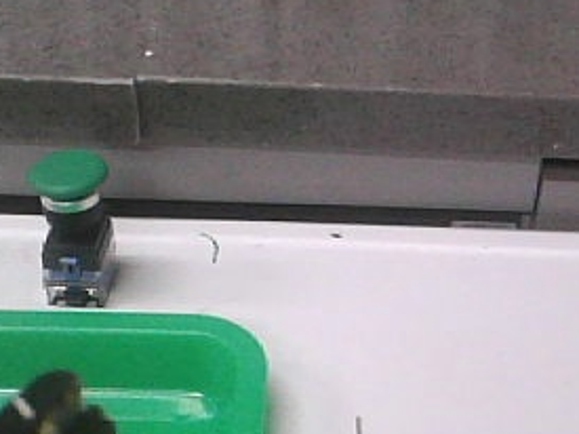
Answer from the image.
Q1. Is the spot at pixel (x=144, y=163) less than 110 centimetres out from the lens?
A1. Yes

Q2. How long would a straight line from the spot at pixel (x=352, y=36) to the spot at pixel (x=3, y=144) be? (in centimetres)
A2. 20.5 centimetres

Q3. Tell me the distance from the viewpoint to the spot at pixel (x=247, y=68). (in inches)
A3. It's about 22.2 inches away.

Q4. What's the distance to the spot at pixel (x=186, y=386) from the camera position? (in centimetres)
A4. The depth is 49.5 centimetres.

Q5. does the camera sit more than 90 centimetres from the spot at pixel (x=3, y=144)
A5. No

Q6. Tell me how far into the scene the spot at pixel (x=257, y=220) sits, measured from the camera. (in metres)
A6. Maybe 0.614 metres.

